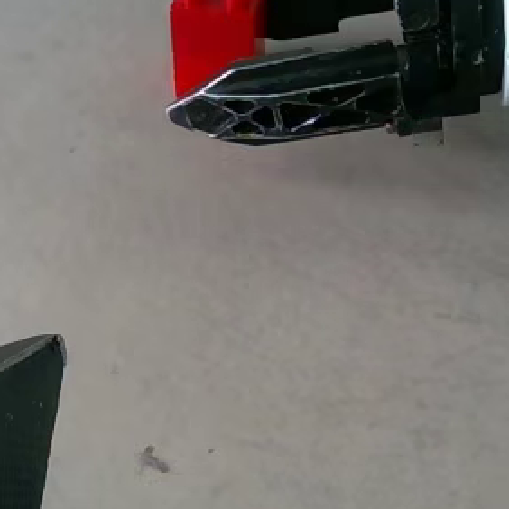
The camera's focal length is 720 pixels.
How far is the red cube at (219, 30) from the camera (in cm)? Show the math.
True span: about 2.9 cm
Opposite edges: (170, 30), (260, 30)
Span in the image = 260 - 170 = 90 px
Distance = focal length * true span / span in the image = 720 * 2.9 / 90 = 23.2 cm
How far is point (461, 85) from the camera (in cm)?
20.9
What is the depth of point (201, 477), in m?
0.181
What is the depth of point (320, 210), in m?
0.239
